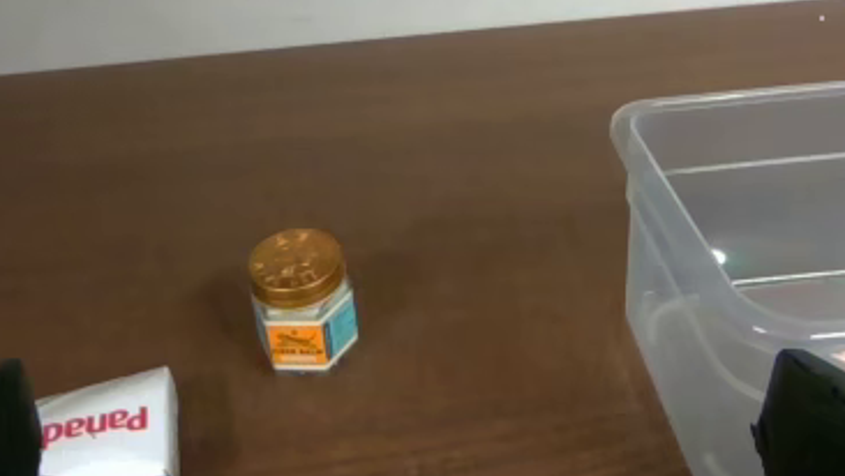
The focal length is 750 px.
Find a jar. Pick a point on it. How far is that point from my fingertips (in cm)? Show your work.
Where the fingertips would meet: pixel (399, 394), depth ≈ 9.5 cm
Jar: pixel (298, 269), depth ≈ 29.7 cm
Ahead = object depth − fingertip depth = 29.7 − 9.5 = 20.2 cm
Right of the fingertips ≈ -4.2 cm
Down from the fingertips ≈ 2.2 cm
Total distance = √(ahead² + right² + down²) = √(20.2² + (-4.2)² + 2.2²) = 20.7 cm
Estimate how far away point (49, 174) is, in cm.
47.2
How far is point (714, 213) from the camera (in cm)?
31.6
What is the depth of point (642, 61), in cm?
55.4
